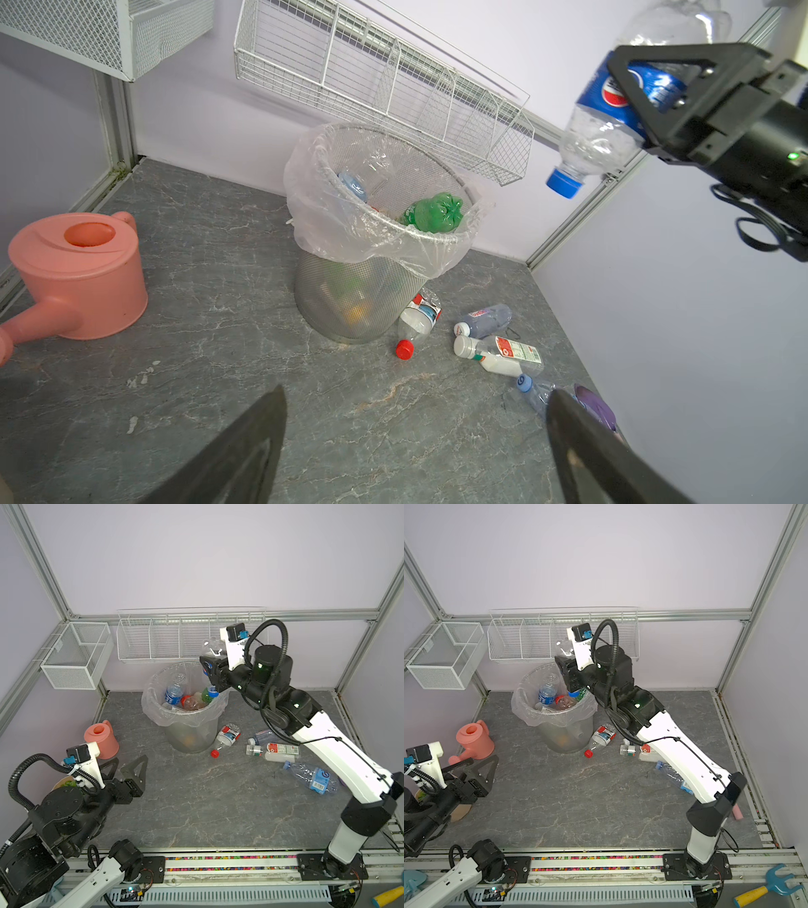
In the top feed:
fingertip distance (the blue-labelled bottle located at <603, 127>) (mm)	277
